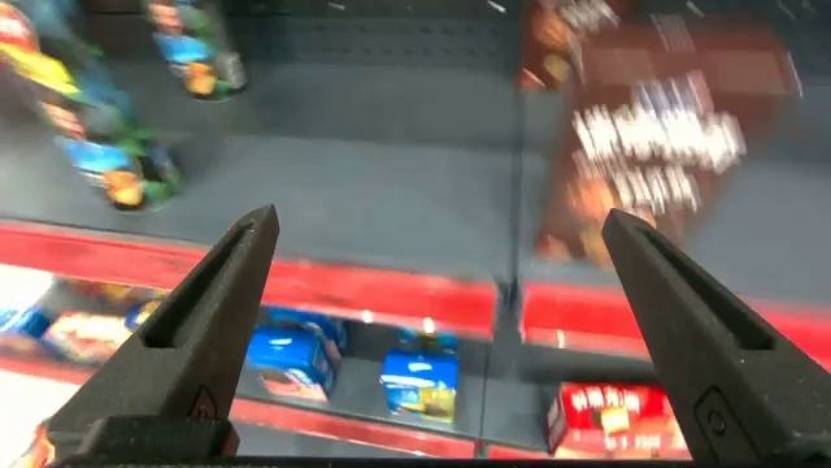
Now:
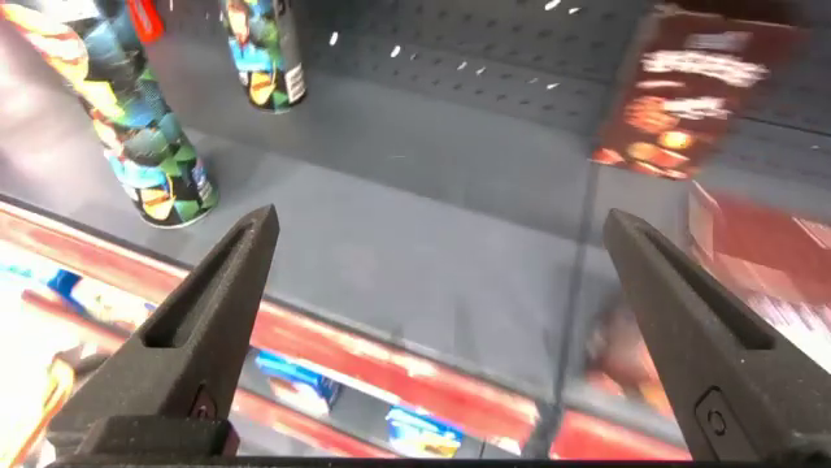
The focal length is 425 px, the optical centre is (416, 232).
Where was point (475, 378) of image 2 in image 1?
[440, 275]
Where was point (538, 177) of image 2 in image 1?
[471, 110]
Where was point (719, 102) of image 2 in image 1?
[608, 8]
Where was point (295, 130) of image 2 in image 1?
[242, 113]
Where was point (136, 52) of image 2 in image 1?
[76, 31]
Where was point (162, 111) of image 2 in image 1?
[116, 87]
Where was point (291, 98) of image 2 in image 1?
[235, 85]
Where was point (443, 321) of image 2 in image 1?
[403, 236]
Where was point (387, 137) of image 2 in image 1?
[329, 103]
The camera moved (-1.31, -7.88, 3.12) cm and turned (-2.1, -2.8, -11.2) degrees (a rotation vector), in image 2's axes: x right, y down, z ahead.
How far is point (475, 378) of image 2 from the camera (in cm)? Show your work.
In image 1: (440, 275)
Lens distortion: small
With the camera's turn undone = (440, 275) rotated by (2.1, 2.8, 11.2) degrees = (453, 265)
Disparity in y = 265 − 378 = -113 px
Pixels from centre = 265 − 232 = 33 px
Depth = (focal length × move down − pixels from centre × move ahead) ÷ disparity = (425 × (-7.88) − 33 × 3.12) ÷ (-113) = (-3349 − 102.96) ÷ (-113) = -3451.96 ÷ (-113) = 30.5 cm
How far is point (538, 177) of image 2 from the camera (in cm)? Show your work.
In image 1: (471, 110)
Lens distortion: small
With the camera's turn undone = (471, 110) rotated by (2.1, 2.8, 11.2) degrees = (518, 107)
Disparity in y = 107 − 177 = -70 px
Pixels from centre = 107 − 232 = -125 px
Depth = (focal length × move down − pixels from centre × move ahead) ÷ disparity = (425 × (-7.88) − (-125) × 3.12) ÷ (-70) = (-3349 − (-390)) ÷ (-70) = -2959 ÷ (-70) = 42.3 cm
